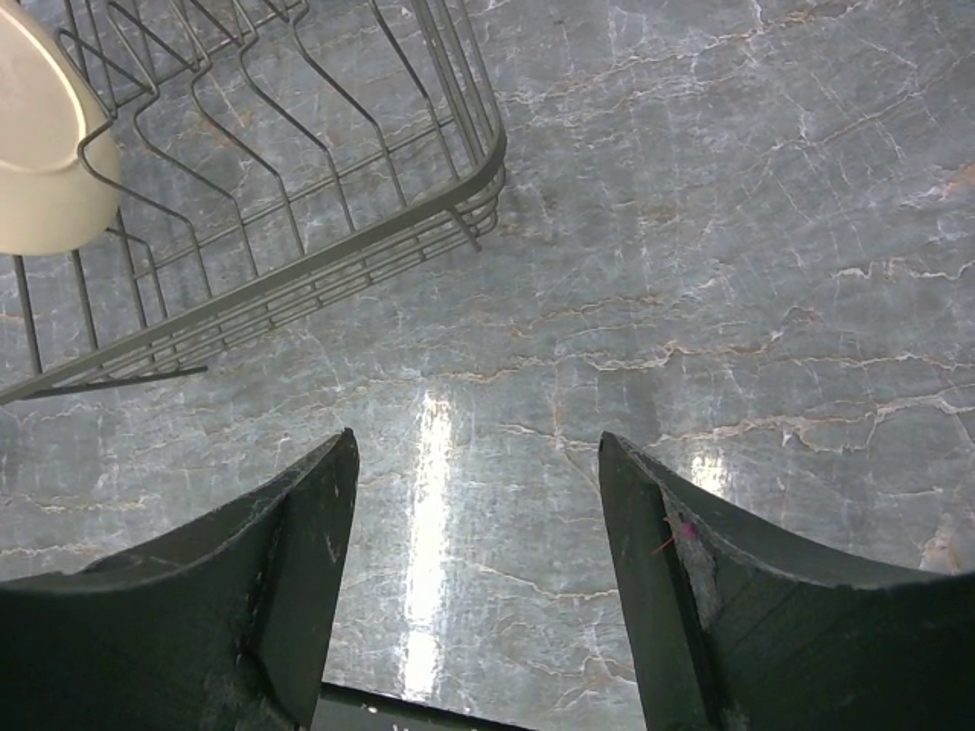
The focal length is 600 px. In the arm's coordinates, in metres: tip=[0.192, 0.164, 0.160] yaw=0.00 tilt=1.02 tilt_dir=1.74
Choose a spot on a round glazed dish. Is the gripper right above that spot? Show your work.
Round glazed dish: at (55, 206)
Spot straight below the gripper: (562, 447)
Gap right in the image ≈ -0.204 m
Gap up in the image ≈ 0.106 m
Image right, in the arm's axes = (cos(yaw), sin(yaw)) = (cos(0.00), sin(0.00)) = (1.000, 0.000)
Image up, in the arm's axes = (-sin(yaw), cos(yaw)) = (0.000, 1.000)
Move = gap right × image right + gap up × image up = -0.204 × (1.000, 0.000) + 0.106 × (0.000, 1.000) = (-0.204, 0.106) m
Goal = tip + move = (0.192, 0.164) + (-0.204, 0.106) = (-0.012, 0.270) m
Distance to move = √((-0.204)² + 0.106²) = 0.230 m
Lined up (within 0.02 m)? 0.230 ≥ 0.02, so no
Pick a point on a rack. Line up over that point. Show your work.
Rack: at (306, 118)
Spot straight below the gripper: (562, 447)
Gap right in the image ≈ -0.143 m
Gap up in the image ≈ 0.191 m
Image right, in the arm's axes = (cos(yaw), sin(yaw)) = (cos(0.00), sin(0.00)) = (1.000, 0.000)
Image up, in the arm's axes = (-sin(yaw), cos(yaw)) = (0.000, 1.000)
Move = gap right × image right + gap up × image up = -0.143 × (1.000, 0.000) + 0.191 × (0.000, 1.000) = (-0.143, 0.191) m
Goal = tip + move = (0.192, 0.164) + (-0.143, 0.191) = (0.049, 0.355) m
Distance to move = √((-0.143)² + 0.191²) = 0.239 m
Already lined up (within 0.02 m)? 0.239 ≥ 0.02, so no
